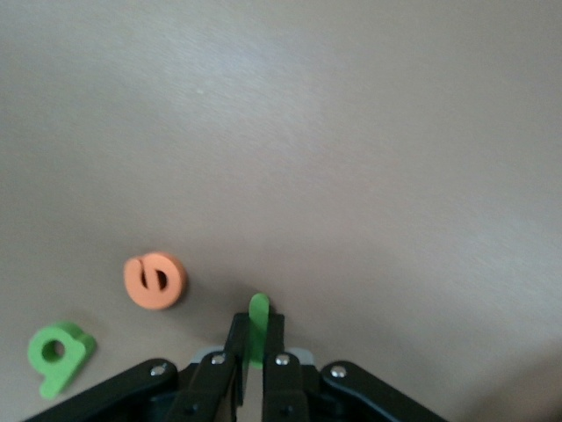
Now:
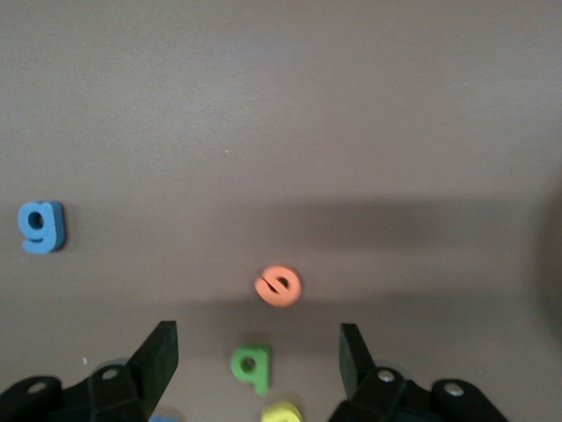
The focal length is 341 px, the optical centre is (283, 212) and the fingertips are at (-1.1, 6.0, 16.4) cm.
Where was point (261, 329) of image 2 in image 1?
[99, 315]
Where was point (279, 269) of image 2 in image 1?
[165, 261]
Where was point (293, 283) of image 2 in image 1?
[173, 286]
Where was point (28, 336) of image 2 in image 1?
out of view
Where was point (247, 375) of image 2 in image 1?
[43, 363]
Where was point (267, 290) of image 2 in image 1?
[136, 279]
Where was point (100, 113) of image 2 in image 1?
out of view
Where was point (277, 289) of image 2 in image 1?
[148, 284]
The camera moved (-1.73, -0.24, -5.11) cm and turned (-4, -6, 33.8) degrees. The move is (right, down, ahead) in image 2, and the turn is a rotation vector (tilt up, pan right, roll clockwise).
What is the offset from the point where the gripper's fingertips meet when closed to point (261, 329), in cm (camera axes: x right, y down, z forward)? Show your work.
Same point in image 1: (99, 315)
Lens distortion: small
Without the rotation = (99, 315) rotated by (4, 6, -33.8) degrees = (220, 357)
Parallax in x = 220 - 261 = -41 px
Pixels from centre = 220 - 283 = -63 px
Depth = (focal length * move right - pixels from centre * move ahead) / parallax = (341 * (-1.73) - (-63) * (-5.11)) / (-41) = (-589.93 - 321.93) / (-41) = -911.86 / (-41) = 22.2 cm
Right of the camera = (x - centre x) * depth / focal length = (261 - 283) * 22.2 / 341 = -1.4 cm
Down from the camera = (y - centre y) * depth / focal length = (329 - 212) * 22.2 / 341 = 7.6 cm
Offset = (right, down, depth) - fingertips = (-1.4, 7.6, 22.2) - (-1.1, 6.0, 16.4) = (-0.3, 1.6, 5.8) cm
If I closed now, would that point be between the fingertips? no
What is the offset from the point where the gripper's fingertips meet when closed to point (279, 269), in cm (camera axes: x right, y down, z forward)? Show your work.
Same point in image 1: (165, 261)
Lens distortion: small
Without the rotation = (165, 261) rotated by (4, 6, -33.8) degrees = (241, 282)
Parallax in x = 241 - 279 = -38 px
Pixels from centre = 241 - 283 = -42 px
Depth = (focal length * move right - pixels from centre * move ahead) / parallax = (341 * (-1.73) - (-42) * (-5.11)) / (-38) = (-589.93 - 214.62) / (-38) = -804.55 / (-38) = 21.2 cm
Right of the camera = (x - centre x) * depth / focal length = (279 - 283) * 21.2 / 341 = -0.2 cm
Down from the camera = (y - centre y) * depth / focal length = (269 - 212) * 21.2 / 341 = 3.5 cm
Offset = (right, down, depth) - fingertips = (-0.2, 3.5, 21.2) - (-1.1, 6.0, 16.4) = (0.9, -2.5, 4.8) cm
If I closed now, would that point be between the fingertips? no
